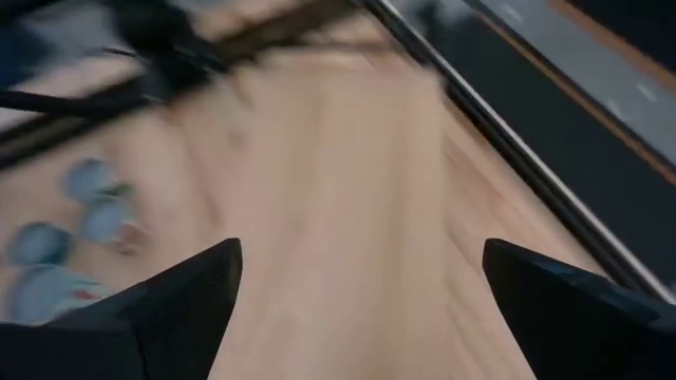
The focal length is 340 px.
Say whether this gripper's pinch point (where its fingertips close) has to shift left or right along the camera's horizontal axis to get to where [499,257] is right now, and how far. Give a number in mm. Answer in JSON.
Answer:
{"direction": "right", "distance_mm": 36}

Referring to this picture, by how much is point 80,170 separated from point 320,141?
1.191 ft

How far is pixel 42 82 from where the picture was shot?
63.6 centimetres

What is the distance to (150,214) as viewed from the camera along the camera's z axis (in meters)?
0.49

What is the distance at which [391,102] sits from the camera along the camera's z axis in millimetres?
360

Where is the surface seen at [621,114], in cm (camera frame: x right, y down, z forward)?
(119.4, -32.7, 142.3)

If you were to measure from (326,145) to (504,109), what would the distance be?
1.029ft

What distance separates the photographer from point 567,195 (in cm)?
43.2

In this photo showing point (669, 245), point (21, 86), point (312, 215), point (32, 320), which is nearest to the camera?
point (312, 215)

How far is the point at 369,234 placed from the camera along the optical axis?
299 millimetres

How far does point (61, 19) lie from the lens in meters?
0.72

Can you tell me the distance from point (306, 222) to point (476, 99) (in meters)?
0.35

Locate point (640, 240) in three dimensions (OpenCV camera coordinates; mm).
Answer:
(363, 57, 405)

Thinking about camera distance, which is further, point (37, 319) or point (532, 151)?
point (532, 151)

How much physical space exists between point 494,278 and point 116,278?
0.50 metres

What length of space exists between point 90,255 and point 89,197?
0.09 m

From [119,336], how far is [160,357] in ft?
0.04

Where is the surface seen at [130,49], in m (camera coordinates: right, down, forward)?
(-0.309, -0.216, 0.513)

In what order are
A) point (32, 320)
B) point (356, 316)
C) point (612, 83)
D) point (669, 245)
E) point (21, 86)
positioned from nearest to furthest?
1. point (356, 316)
2. point (32, 320)
3. point (669, 245)
4. point (21, 86)
5. point (612, 83)

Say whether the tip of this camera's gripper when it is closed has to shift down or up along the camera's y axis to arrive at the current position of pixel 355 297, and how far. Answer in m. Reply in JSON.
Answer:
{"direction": "down", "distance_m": 0.065}

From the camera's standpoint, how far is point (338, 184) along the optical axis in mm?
323

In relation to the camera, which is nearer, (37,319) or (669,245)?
(37,319)

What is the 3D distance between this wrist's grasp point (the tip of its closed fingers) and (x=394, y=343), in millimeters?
181

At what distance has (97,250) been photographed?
0.48 metres

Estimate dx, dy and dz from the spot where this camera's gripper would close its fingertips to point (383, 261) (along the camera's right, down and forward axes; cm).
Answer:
(2.9, 3.9, 17.8)

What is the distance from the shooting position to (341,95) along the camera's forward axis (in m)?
0.37

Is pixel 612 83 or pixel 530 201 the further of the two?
pixel 612 83
